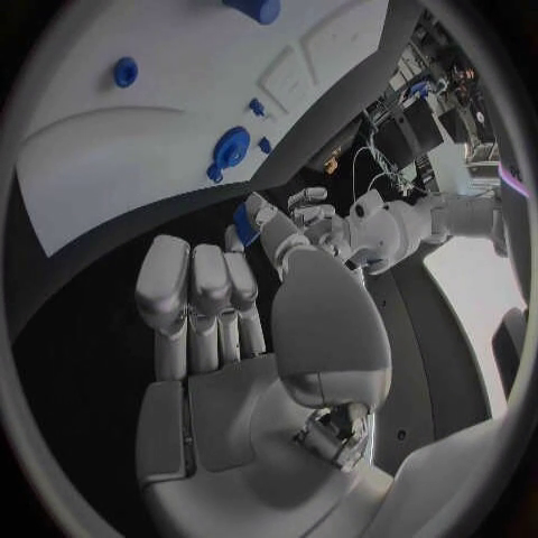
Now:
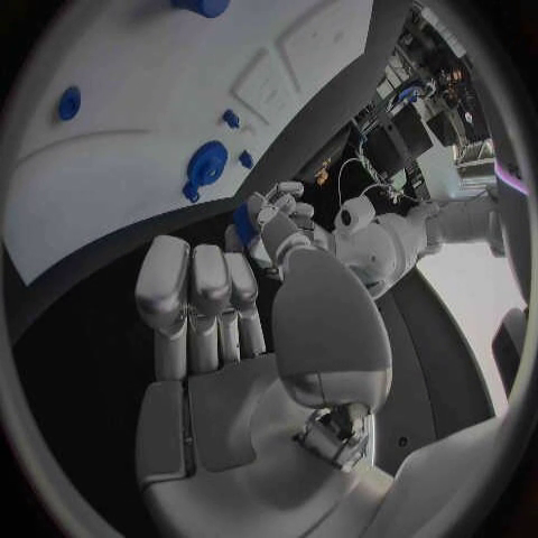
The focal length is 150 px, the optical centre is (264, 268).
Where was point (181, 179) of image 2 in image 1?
[206, 161]
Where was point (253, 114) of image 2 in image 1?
[276, 104]
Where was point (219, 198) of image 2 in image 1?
[239, 181]
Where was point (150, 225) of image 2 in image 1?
[174, 204]
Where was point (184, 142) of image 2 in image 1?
[213, 126]
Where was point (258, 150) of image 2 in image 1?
[276, 137]
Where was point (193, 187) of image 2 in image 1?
[217, 169]
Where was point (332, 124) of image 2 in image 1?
[344, 115]
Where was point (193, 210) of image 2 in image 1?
[215, 190]
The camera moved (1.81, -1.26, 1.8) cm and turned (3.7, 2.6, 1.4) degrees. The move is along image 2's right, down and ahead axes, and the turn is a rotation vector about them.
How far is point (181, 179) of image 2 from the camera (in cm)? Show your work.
Match in image 1: (206, 161)
Lens distortion: too large to triangulate
Estimated depth ≈ 17.1 cm
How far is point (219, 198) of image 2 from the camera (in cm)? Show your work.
Match in image 1: (239, 181)
Lens distortion: too large to triangulate
Estimated depth ≈ 31.2 cm
